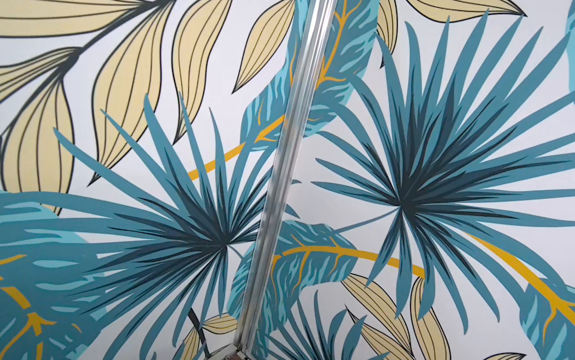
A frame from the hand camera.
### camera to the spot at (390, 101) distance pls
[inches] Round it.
I'd estimate 21 in.

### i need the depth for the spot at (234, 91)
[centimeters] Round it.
Maybe 52 cm.

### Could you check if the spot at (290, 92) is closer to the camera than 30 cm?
No

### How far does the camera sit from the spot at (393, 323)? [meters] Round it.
It's 0.54 m away.

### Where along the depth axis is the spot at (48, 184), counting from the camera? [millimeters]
About 367 mm from the camera.

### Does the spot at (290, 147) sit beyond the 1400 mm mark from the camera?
No

